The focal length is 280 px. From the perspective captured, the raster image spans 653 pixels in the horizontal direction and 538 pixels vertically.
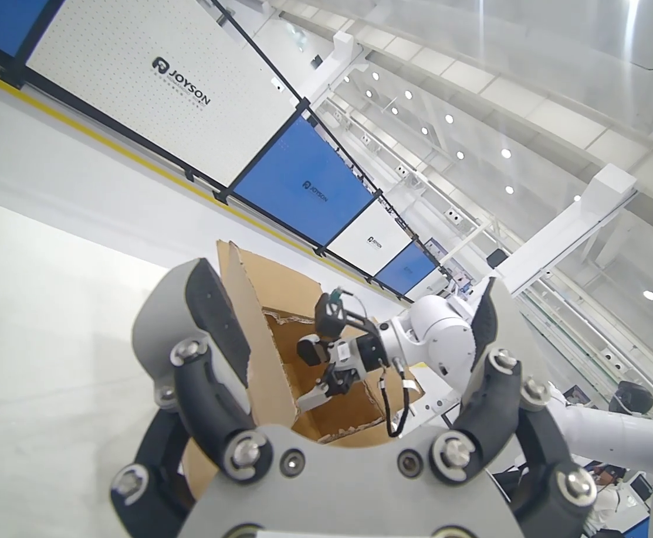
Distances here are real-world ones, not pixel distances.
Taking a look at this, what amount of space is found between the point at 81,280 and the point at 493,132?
21.458 feet

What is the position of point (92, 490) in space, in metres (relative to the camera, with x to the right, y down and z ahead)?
(-0.256, 0.241, 0.302)

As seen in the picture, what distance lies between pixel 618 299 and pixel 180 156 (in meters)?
7.776

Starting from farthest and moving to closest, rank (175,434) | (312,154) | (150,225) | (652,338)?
(652,338)
(312,154)
(150,225)
(175,434)

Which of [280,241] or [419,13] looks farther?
[419,13]

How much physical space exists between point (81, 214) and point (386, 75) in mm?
6985

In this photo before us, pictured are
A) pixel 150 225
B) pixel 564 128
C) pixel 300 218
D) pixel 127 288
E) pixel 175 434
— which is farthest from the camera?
pixel 564 128

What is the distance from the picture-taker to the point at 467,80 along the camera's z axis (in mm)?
4707

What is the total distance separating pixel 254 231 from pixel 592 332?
23.041 ft

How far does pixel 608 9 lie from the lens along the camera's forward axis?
2.567 meters

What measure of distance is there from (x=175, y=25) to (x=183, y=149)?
31.11 inches

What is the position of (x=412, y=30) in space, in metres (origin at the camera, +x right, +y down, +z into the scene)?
(1.594, -4.533, 4.954)

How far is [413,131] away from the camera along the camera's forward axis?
6646 millimetres

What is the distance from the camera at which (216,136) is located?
7.339 feet

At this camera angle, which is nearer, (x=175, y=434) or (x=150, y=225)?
(x=175, y=434)

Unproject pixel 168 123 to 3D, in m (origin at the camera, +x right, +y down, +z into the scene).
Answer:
(-1.140, -1.050, 2.046)

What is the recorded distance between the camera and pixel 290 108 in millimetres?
2309

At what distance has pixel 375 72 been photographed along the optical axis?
634.1 centimetres

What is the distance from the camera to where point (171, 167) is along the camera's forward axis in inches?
91.31

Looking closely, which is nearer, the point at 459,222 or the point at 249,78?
the point at 249,78

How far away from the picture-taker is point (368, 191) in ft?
10.882

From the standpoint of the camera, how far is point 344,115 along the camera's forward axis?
21.122ft

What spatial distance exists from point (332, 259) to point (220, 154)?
2034 millimetres
